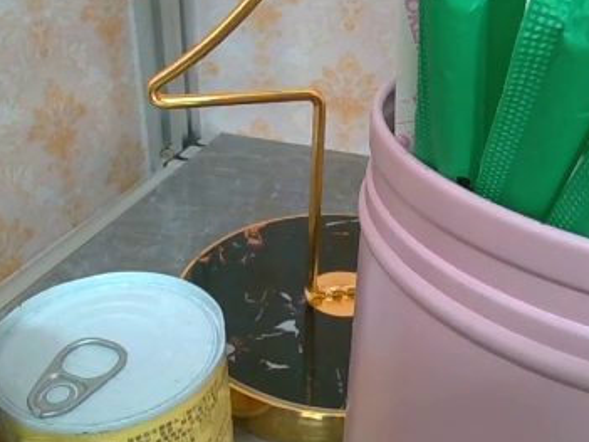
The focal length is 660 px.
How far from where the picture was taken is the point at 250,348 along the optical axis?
0.270 m

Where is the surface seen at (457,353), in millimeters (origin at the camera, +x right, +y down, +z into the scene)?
(26, 21, 101)

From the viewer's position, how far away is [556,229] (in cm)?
8.5

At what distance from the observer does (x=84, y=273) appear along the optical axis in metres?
0.360

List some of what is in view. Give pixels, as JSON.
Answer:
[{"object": "gold wire stand", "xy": [239, 99]}, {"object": "ring-pull tin", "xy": [118, 410]}]

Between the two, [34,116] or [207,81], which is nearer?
[34,116]

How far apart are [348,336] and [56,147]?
0.275 meters

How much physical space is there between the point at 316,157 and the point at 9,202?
0.812ft

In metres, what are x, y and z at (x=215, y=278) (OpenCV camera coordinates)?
(-0.037, 0.027, 0.313)

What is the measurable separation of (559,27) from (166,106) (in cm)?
18.4

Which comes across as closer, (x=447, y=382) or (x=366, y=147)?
(x=447, y=382)

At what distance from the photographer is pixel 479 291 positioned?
0.095 meters

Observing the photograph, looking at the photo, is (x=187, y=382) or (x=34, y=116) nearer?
(x=187, y=382)

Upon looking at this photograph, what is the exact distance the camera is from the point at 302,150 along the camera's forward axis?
19.65 inches

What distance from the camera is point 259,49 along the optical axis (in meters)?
0.523

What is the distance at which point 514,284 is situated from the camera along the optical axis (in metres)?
0.091

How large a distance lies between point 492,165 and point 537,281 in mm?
17

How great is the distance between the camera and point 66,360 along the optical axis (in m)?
0.202
